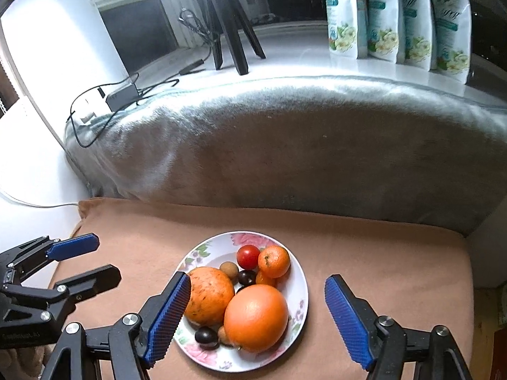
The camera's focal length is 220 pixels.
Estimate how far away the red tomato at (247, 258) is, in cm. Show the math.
True size ≈ 3.0 cm
Edge pixels: (245, 269), (250, 244)
Size in the image = √((250 - 245)² + (269 - 244)²) = 25 px
Depth = focal length × true size / size in the image = 220 × 3.0 / 25 = 26.4 cm
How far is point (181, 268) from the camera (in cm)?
27.8
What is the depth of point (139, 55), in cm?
53.3
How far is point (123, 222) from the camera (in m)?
0.405
